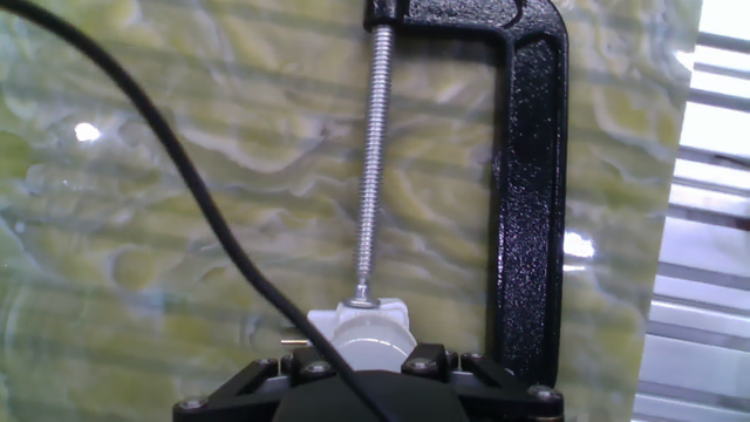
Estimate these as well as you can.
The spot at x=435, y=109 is 0.0 centimeters above the work surface.
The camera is 34.7 centimeters above the work surface.
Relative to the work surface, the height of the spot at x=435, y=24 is 1.5 centimeters.
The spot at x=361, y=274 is 2.3 centimeters above the work surface.
